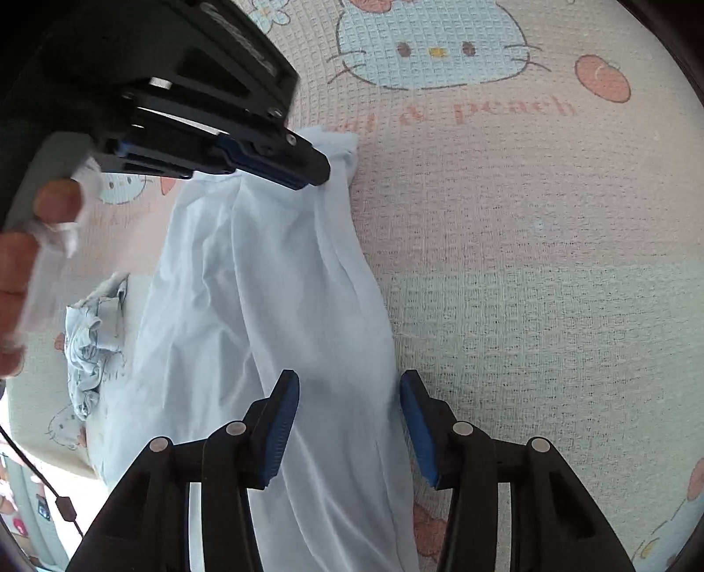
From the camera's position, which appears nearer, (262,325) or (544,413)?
(544,413)

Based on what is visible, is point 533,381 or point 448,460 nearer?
point 448,460

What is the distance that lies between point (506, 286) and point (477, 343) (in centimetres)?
3.2

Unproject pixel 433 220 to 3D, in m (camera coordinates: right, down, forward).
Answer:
(0.044, -0.045, 0.137)

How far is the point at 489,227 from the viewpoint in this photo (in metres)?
0.124

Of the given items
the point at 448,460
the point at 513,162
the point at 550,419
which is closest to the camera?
the point at 448,460

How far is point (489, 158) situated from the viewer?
12.6 cm

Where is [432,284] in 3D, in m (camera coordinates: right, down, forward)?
(0.040, -0.009, 0.133)

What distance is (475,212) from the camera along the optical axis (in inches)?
5.02

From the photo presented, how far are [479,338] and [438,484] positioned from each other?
0.076 metres

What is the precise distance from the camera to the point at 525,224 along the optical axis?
115 mm

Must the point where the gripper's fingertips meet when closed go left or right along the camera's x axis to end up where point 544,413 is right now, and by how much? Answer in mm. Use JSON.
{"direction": "right", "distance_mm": 90}

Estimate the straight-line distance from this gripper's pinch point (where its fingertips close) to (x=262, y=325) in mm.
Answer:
57

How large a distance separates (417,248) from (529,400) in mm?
96

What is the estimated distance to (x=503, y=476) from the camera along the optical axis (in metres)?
0.058

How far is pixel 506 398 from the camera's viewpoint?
0.108 metres

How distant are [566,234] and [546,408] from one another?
0.285 ft

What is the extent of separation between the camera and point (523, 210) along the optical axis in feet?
0.381

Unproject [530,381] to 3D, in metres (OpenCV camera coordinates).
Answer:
(0.084, 0.037, 0.104)

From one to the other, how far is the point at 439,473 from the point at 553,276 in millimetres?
106

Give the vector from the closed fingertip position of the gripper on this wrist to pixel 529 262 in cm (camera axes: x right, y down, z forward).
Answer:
(8.6, -5.6, -1.7)

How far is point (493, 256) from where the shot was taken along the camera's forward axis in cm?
12.1

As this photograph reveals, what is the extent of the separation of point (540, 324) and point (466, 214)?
0.223ft

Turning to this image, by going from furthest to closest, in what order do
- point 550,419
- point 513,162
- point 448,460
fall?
point 513,162 > point 550,419 > point 448,460

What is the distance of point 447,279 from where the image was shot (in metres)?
0.130

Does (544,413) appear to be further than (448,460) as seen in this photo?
Yes
